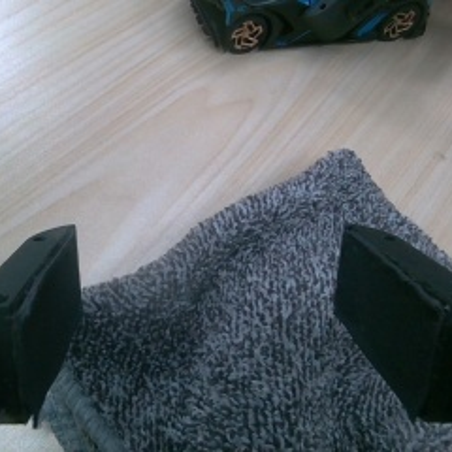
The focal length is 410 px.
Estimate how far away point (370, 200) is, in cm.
15.6
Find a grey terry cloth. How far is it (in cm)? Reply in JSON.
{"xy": [217, 364], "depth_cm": 11.7}
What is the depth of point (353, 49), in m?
0.230
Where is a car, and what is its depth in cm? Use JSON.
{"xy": [247, 25], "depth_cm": 20.7}
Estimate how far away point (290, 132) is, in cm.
19.6
